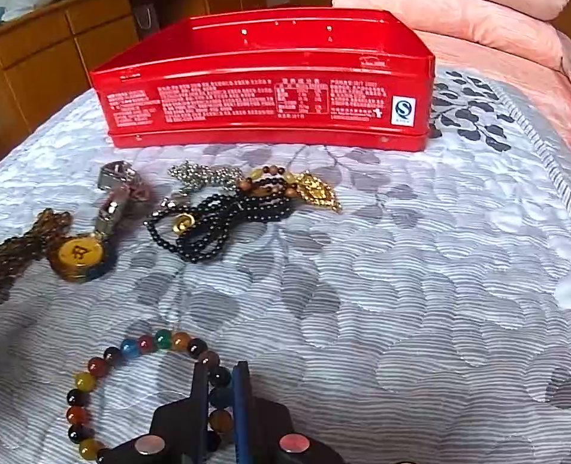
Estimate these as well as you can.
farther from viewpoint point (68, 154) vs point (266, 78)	point (68, 154)
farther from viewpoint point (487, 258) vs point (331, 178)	point (331, 178)
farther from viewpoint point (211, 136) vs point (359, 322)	point (211, 136)
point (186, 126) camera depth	251 mm
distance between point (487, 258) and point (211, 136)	195 mm
